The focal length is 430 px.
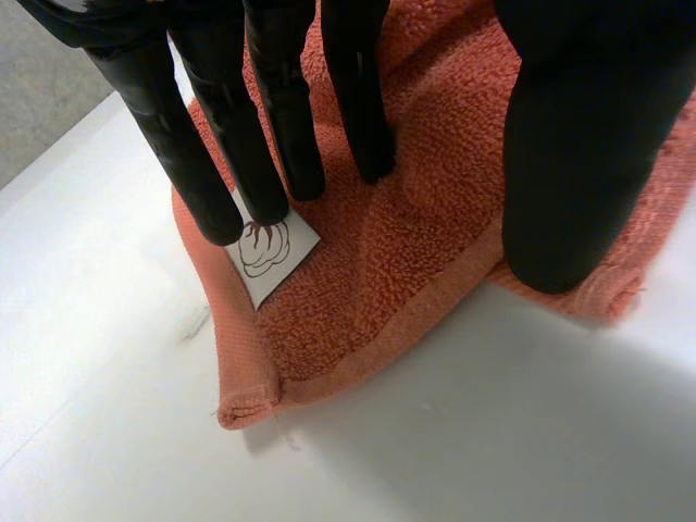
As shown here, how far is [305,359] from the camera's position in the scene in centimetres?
12.8

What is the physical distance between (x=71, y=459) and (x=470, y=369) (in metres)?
0.150

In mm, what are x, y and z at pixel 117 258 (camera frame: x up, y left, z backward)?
(4, 130, -238)

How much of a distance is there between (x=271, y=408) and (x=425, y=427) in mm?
45

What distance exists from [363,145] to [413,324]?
0.211 feet

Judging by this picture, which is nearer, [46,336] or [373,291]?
[373,291]

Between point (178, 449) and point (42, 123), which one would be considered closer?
point (178, 449)

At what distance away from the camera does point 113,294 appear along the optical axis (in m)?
0.217

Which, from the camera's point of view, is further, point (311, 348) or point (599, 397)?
point (311, 348)

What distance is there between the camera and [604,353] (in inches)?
3.99

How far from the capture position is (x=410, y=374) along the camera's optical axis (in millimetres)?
118

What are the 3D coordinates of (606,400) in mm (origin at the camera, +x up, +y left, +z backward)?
(-31, -58, -96)

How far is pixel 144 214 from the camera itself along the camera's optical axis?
0.255 metres

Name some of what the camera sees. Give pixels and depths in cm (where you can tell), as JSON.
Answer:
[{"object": "white label", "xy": [264, 249]}, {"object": "towel", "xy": [436, 216], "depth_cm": 13.1}]

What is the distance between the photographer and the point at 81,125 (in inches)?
21.98

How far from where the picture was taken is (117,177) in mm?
325

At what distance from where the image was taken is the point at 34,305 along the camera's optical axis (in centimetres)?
25.4

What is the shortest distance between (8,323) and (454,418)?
27.7 centimetres
